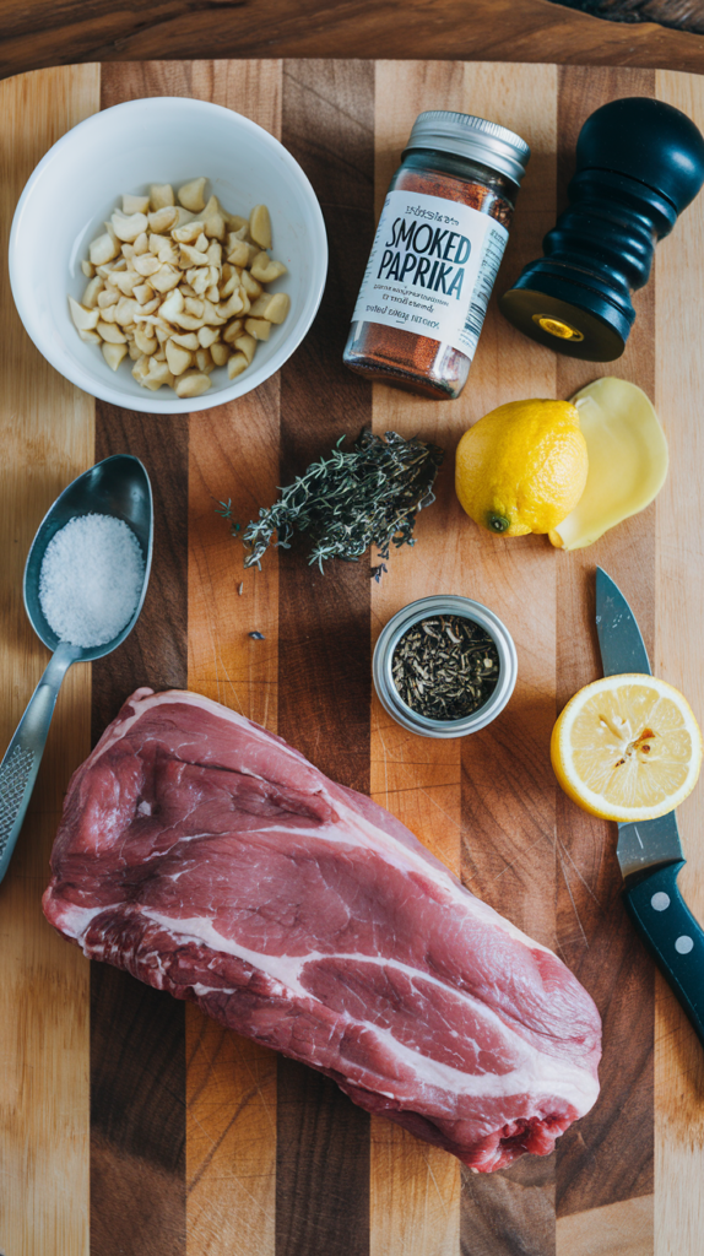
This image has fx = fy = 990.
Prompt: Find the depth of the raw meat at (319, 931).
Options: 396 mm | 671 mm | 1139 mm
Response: 396 mm

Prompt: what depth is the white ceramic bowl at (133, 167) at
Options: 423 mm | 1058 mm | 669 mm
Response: 423 mm

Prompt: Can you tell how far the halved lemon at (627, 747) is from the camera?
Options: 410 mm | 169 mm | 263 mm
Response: 410 mm

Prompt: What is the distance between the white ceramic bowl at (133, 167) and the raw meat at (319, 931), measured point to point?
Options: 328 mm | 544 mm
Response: 328 mm

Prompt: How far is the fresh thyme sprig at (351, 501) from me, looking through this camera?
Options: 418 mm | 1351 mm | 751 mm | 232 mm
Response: 418 mm

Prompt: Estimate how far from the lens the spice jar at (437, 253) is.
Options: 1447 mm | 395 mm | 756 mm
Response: 395 mm

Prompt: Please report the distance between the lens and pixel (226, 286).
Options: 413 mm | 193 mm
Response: 413 mm

